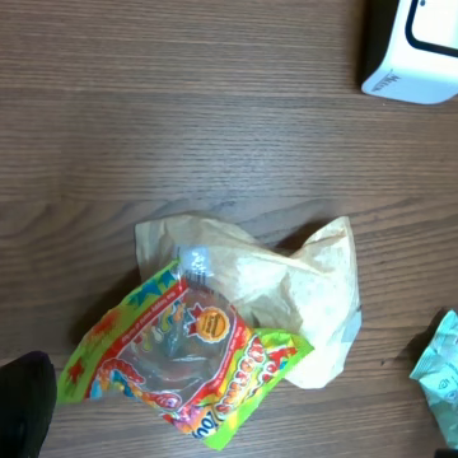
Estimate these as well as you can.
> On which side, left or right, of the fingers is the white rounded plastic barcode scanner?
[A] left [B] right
[B] right
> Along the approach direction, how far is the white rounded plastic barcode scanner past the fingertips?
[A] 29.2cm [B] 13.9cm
[A] 29.2cm
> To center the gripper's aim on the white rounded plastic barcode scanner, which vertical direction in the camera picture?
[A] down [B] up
[B] up
